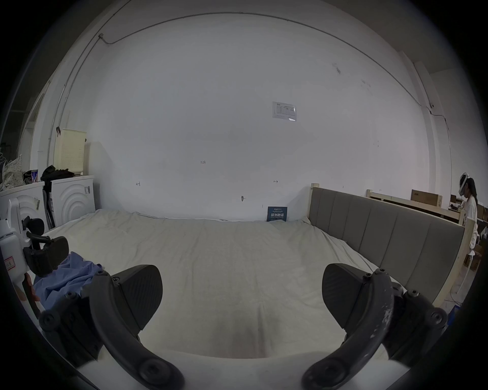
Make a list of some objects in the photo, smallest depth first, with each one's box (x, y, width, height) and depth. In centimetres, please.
white paper notice: [272, 102, 25, 19]; 111.5 cm
dark blue sign: [267, 206, 20, 15]; 124.1 cm

